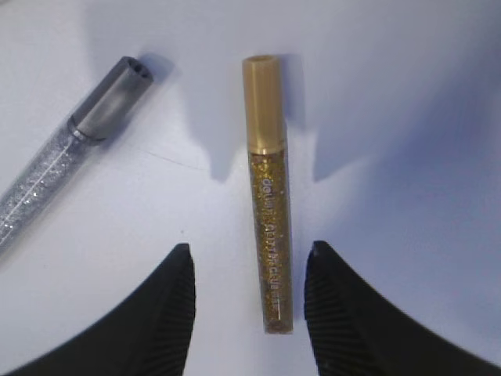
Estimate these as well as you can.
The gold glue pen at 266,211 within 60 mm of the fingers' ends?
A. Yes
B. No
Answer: A. Yes
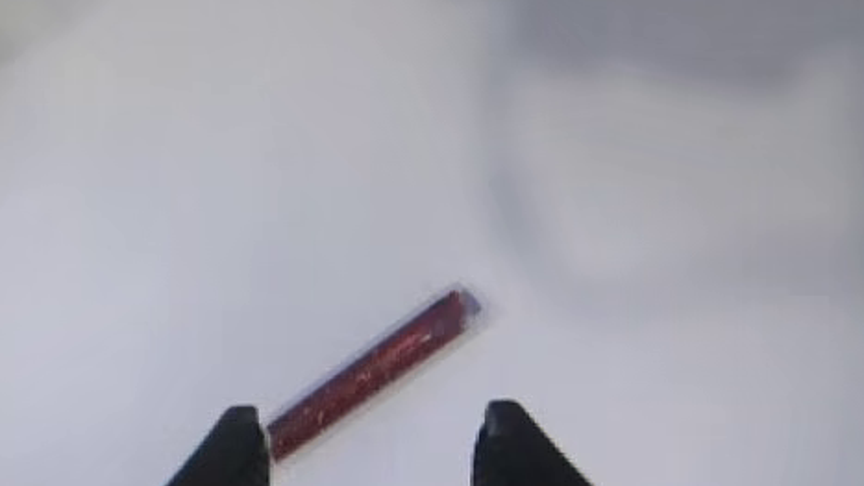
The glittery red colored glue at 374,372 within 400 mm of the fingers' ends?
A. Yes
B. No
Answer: A. Yes
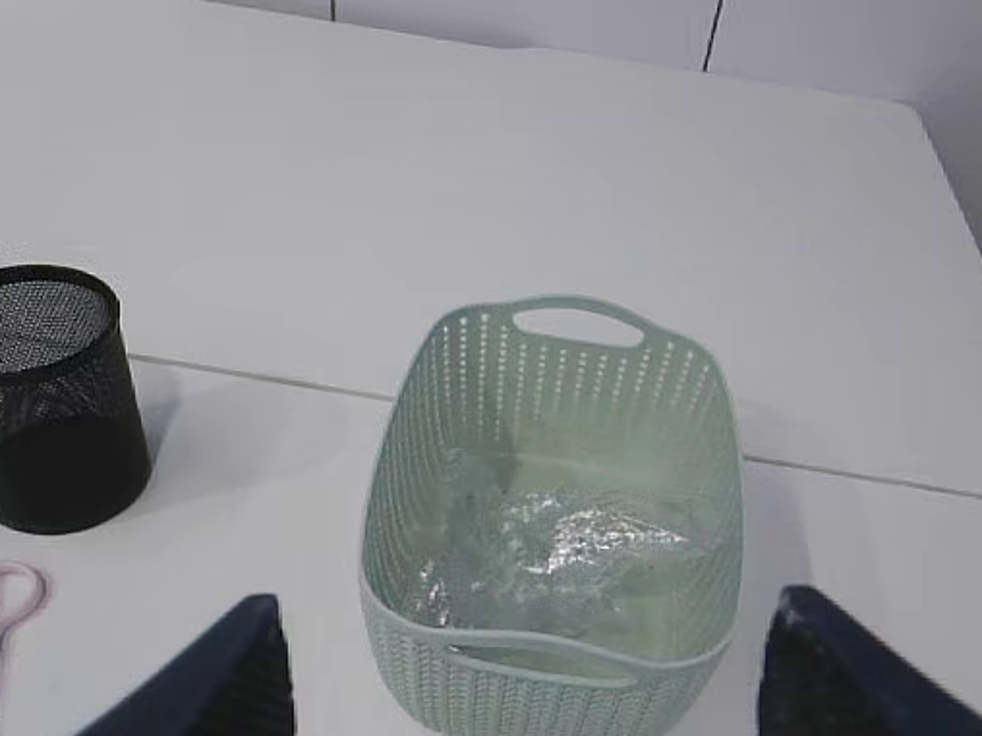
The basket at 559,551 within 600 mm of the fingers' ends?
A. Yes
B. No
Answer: A. Yes
